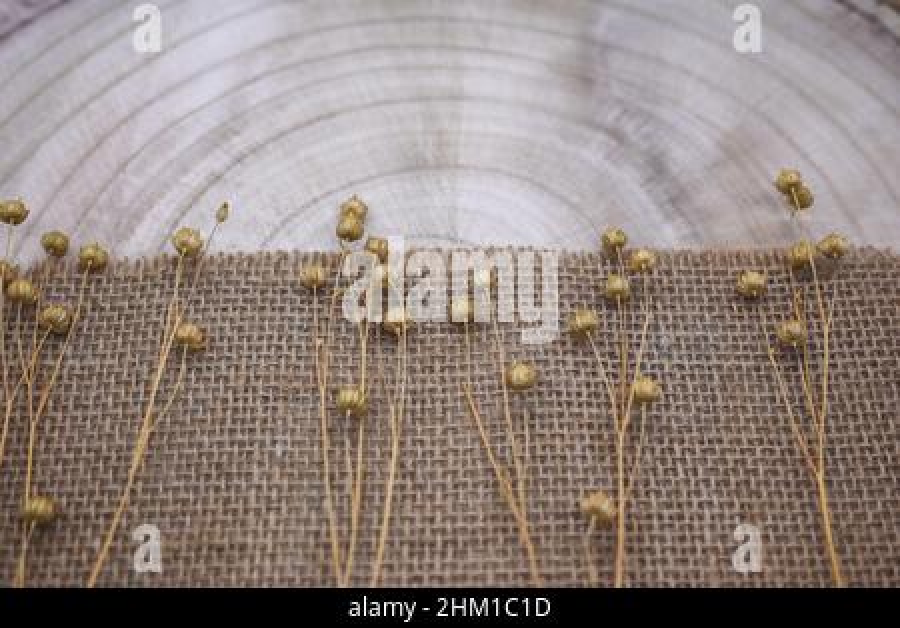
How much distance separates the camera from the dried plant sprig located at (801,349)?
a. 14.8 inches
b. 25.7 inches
a
